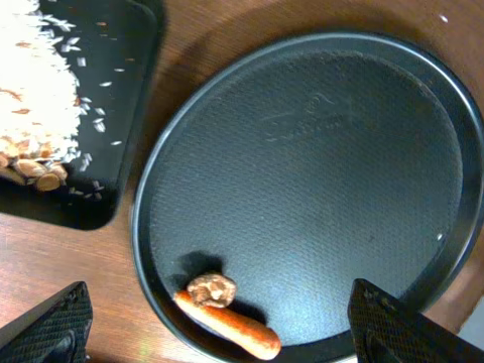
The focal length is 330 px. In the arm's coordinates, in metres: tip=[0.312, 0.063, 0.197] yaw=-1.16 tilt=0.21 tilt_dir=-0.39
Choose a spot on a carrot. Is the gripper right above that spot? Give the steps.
Carrot: at (236, 327)
Going straight down, the gripper lands at: (186, 148)
Offset right in the picture ≈ 0.046 m
Offset up in the picture ≈ -0.183 m
Picture right, in the arm's axes = (cos(yaw), sin(yaw)) = (cos(-1.16), sin(-1.16)) = (0.399, -0.917)
Picture up, in the arm's axes = (-sin(yaw), cos(yaw)) = (0.917, 0.399)
Move = offset right × picture right + offset up × picture up = 0.046 × (0.399, -0.917) + (-0.183) × (0.917, 0.399) = (-0.149, -0.115) m
Goal = tip + move = (0.312, 0.063) + (-0.149, -0.115) = (0.163, -0.052) m
Distance to move = √((-0.149)² + (-0.115)²) = 0.188 m
Lined up (within 0.02 m)? 0.188 ≥ 0.02, so no
